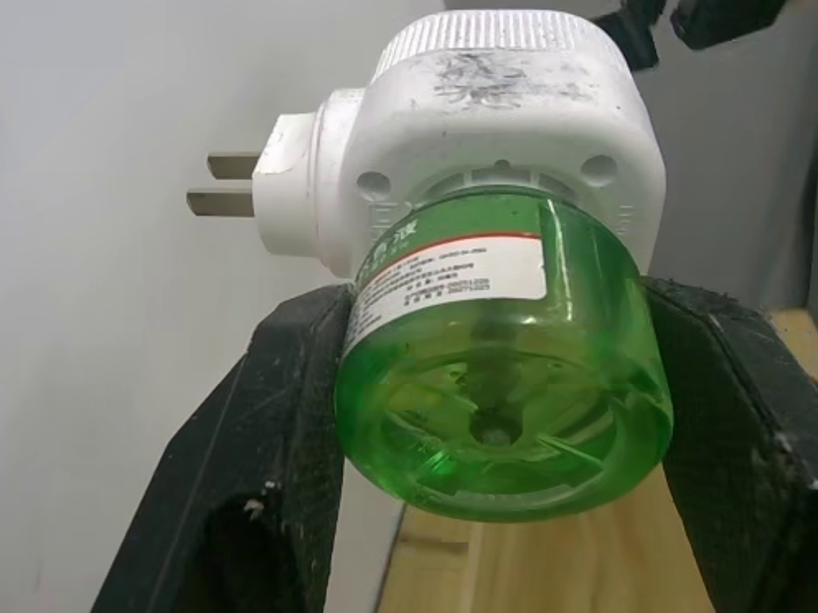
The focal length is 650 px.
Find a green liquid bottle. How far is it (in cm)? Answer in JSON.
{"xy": [502, 393], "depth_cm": 7.5}
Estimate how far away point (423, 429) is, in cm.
8.0
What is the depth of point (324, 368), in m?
0.08
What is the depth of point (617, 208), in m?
0.10
